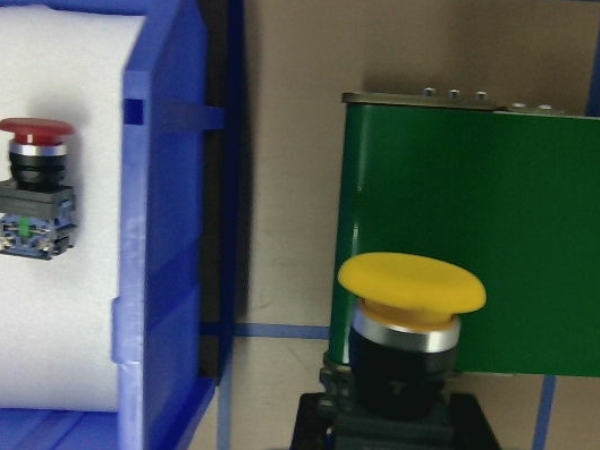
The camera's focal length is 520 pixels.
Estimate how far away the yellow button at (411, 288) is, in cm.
16.2
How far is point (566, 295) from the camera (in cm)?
30.3
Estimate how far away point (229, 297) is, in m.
0.373
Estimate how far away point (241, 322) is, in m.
0.377
